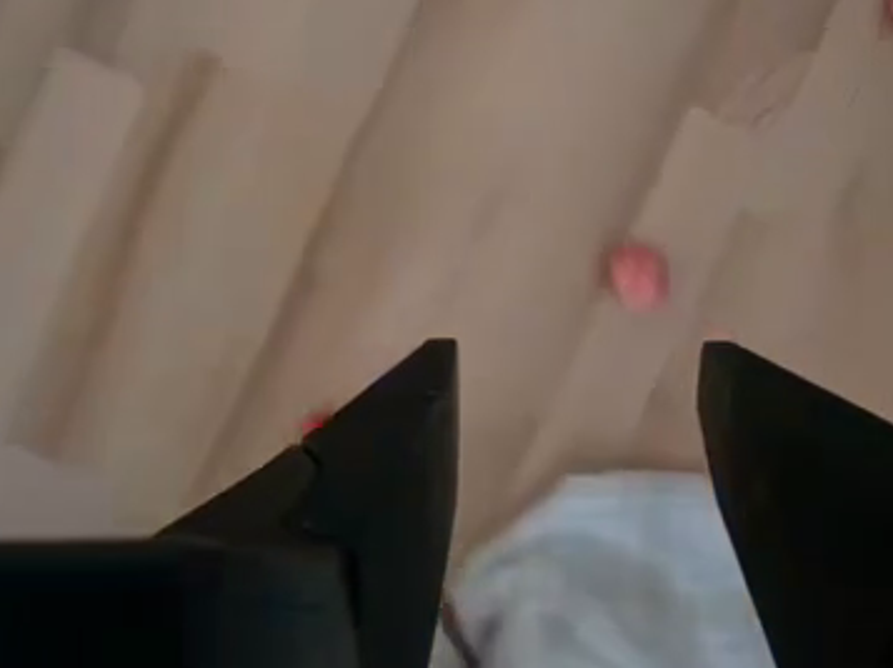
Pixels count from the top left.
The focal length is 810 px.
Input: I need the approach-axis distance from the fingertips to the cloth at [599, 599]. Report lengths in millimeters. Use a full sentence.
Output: The axial distance from the jaws to the cloth at [599, 599] is 204 mm.
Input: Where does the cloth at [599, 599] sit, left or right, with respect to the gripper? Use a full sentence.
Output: Compared with the jaws, the cloth at [599, 599] is off to the right.
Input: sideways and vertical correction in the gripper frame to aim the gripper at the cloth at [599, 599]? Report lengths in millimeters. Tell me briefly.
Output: Move 32 mm right and 231 mm down.
